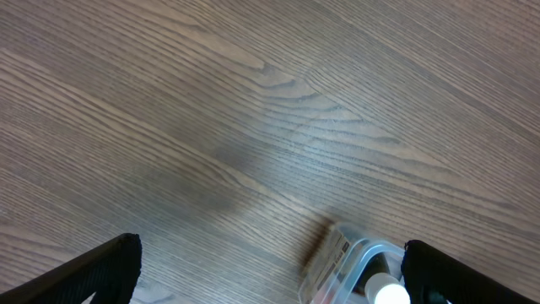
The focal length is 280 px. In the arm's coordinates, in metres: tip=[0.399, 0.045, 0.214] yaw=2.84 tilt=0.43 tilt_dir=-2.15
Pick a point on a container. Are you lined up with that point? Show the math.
Container: pixel (355, 256)
Going straight down, the gripper lands at: (246, 174)
Offset right in the image ≈ 0.095 m
Offset up in the image ≈ -0.064 m
Image right, in the arm's axes = (cos(yaw), sin(yaw)) = (cos(2.84), sin(2.84)) = (-0.955, 0.297)
Image up, in the arm's axes = (-sin(yaw), cos(yaw)) = (-0.297, -0.955)
Move = offset right × image right + offset up × image up = 0.095 × (-0.955, 0.297) + (-0.064) × (-0.297, -0.955) = (-0.072, 0.089) m
Goal = tip + move = (0.399, 0.045) + (-0.072, 0.089) = (0.327, 0.134) m
Length of the move = √((-0.072)² + 0.089²) = 0.114 m
Lined up (within 0.02 m)? 0.114 ≥ 0.02, so no
